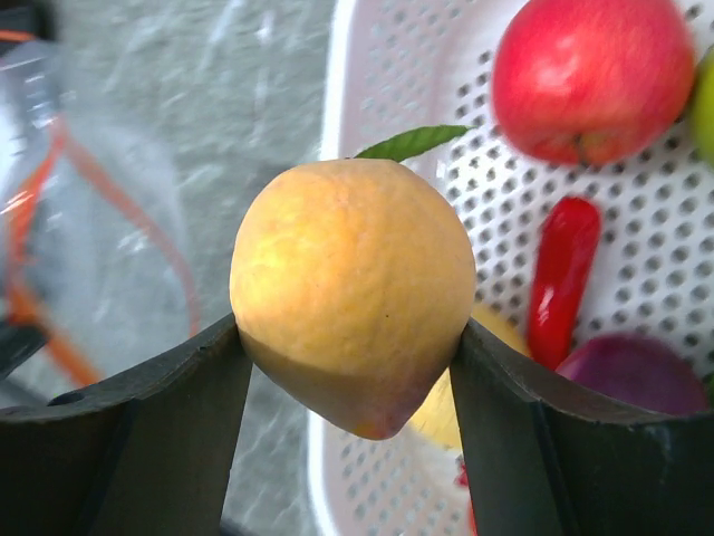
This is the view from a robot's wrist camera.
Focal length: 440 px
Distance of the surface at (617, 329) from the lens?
23.0 cm

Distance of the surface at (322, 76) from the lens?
30.5 cm

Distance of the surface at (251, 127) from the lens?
33.9 cm

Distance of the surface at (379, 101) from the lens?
22.6 cm

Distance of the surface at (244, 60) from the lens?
33.6 cm

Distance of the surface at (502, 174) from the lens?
25.0 cm

